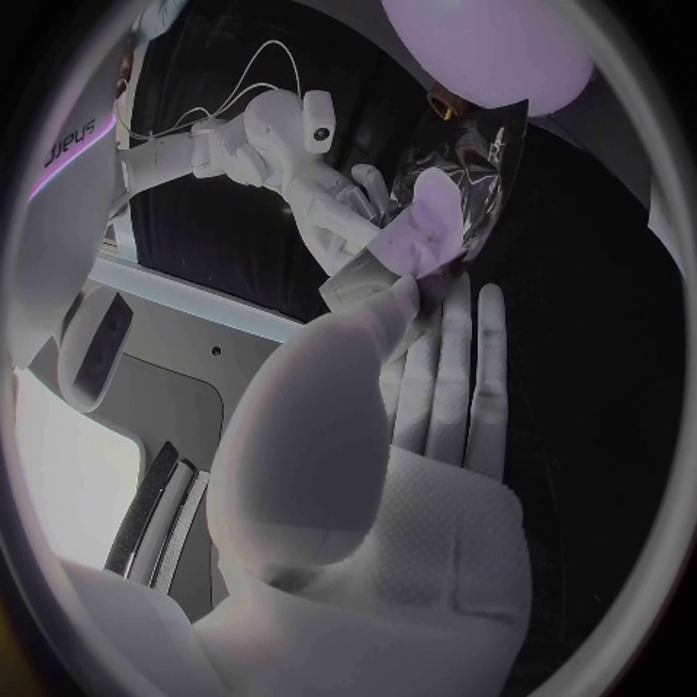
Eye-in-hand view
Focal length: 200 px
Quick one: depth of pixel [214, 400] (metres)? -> 1.118 metres
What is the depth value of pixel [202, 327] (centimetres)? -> 123.1 centimetres
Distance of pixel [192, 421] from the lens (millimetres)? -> 996 millimetres
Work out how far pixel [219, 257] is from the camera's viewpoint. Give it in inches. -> 45.1 inches
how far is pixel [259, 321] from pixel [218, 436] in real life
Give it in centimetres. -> 76.8 centimetres
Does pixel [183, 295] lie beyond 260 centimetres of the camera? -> No
